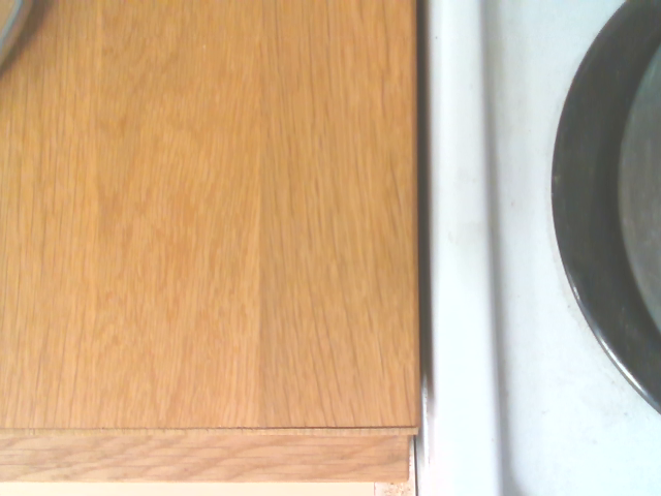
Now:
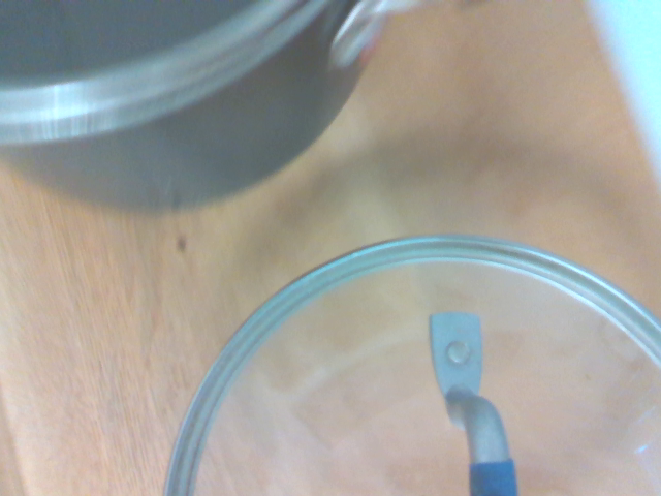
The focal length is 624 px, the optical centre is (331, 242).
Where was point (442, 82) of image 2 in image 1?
out of view
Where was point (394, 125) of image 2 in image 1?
out of view
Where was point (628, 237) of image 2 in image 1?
out of view
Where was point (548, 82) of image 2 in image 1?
out of view
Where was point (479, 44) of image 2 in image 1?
out of view
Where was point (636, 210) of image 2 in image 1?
out of view
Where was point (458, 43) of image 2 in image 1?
out of view
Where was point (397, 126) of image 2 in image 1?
out of view
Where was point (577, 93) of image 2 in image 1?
out of view
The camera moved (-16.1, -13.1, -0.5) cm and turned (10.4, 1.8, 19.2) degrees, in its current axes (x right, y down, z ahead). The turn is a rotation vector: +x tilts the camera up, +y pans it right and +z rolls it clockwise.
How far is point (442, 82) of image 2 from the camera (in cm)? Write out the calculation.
Match in image 1: out of view, so can't triangulate
Estimated depth ≈ 26.2 cm
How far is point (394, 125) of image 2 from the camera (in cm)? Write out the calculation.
Match in image 1: out of view, so can't triangulate
Estimated depth ≈ 26.0 cm
